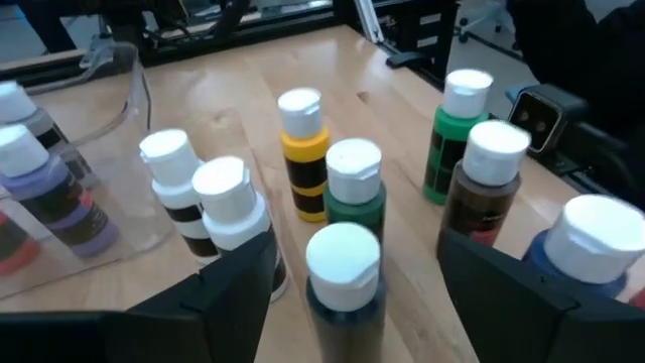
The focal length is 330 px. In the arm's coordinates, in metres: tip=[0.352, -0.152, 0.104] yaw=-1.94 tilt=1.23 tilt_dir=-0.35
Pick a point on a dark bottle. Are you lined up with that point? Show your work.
Dark bottle: pixel (343, 277)
Spot straight below the gripper: (355, 259)
Offset right in the image ≈ -0.004 m
Offset up in the image ≈ -0.007 m
Image right, in the arm's axes = (cos(yaw), sin(yaw)) = (cos(-1.94), sin(-1.94)) = (-0.361, -0.933)
Image up, in the arm's axes = (-sin(yaw), cos(yaw)) = (0.933, -0.361)
Move = offset right × image right + offset up × image up = -0.004 × (-0.361, -0.933) + (-0.007) × (0.933, -0.361) = (-0.005, 0.006) m
New position = tip + move = (0.352, -0.152) + (-0.005, 0.006) = (0.347, -0.146) m
Distance to move = √((-0.005)² + 0.006²) = 0.008 m
Lined up (within 0.02 m)? 0.008 < 0.02, so yes
